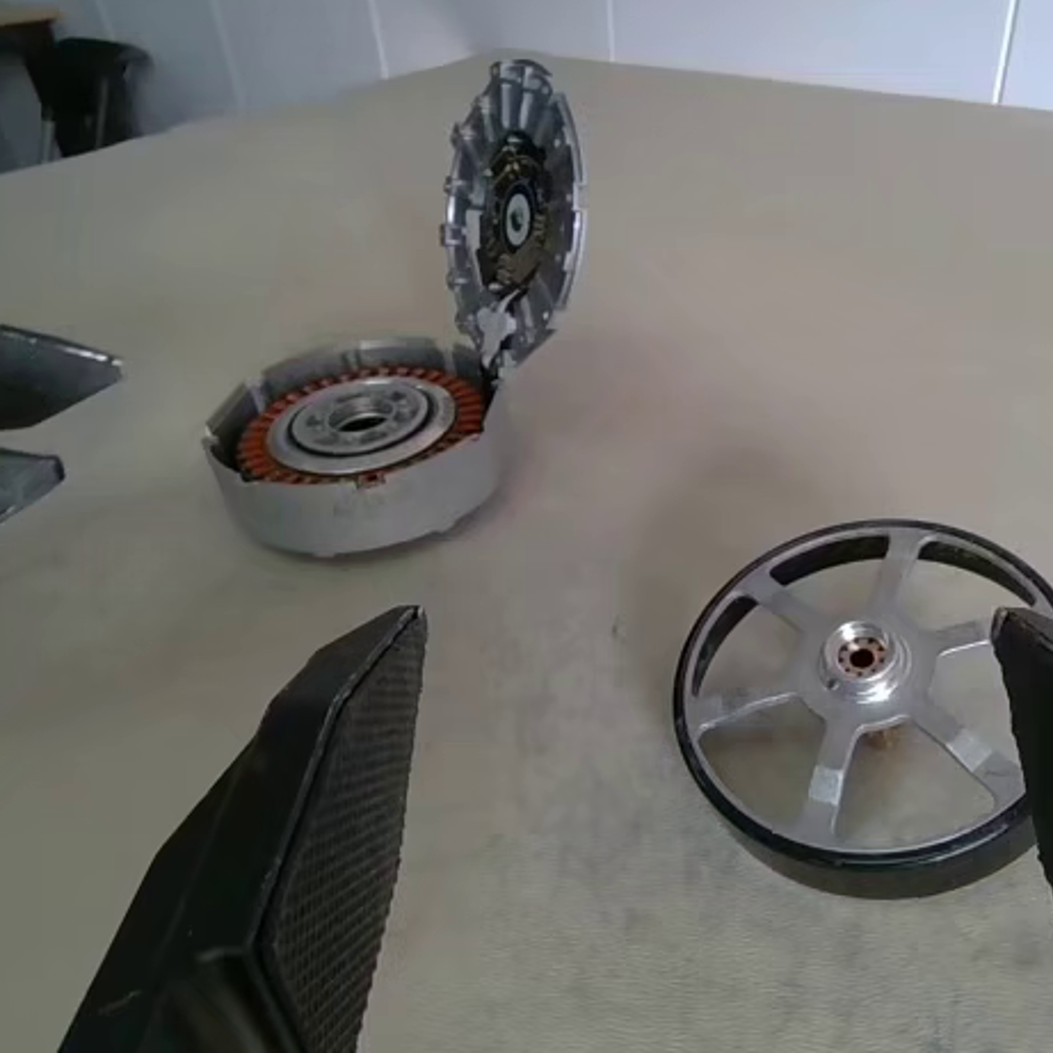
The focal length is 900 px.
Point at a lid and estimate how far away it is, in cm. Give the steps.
Pixel: (517, 179)
Endpoints: (512, 60), (512, 366)
Span in pixels = 366 - 60 = 306 px
Actual span ~ 8.8 cm
Distance = focal length * actual span / span in pixels = 900 * 8.8 / 306 = 25.9 cm
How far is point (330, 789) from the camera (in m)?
0.073
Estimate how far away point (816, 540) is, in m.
0.202
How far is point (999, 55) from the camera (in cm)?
65.3
